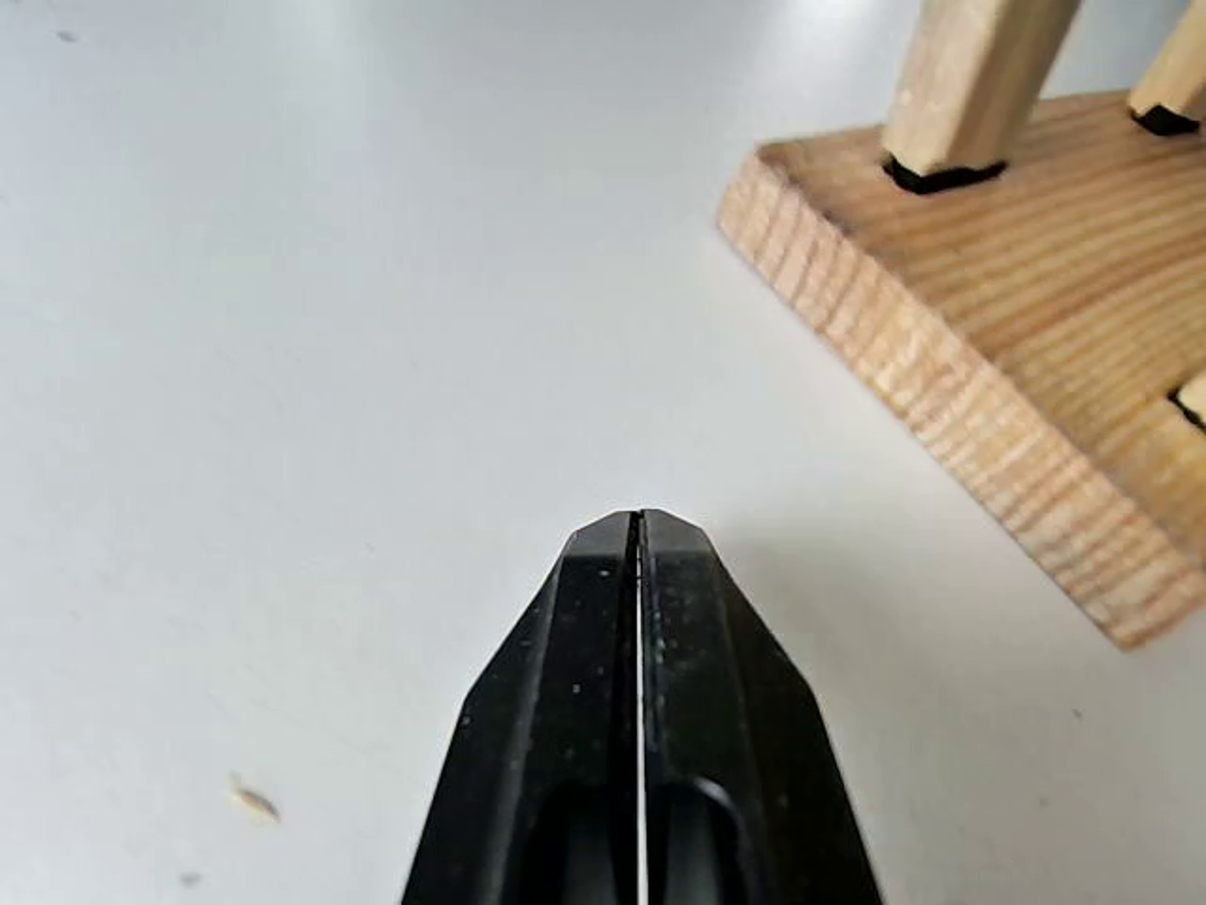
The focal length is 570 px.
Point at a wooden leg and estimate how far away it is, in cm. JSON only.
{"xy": [982, 55], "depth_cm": 13.2}
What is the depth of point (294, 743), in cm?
8.8
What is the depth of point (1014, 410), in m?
0.124
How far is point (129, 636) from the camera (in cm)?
9.2
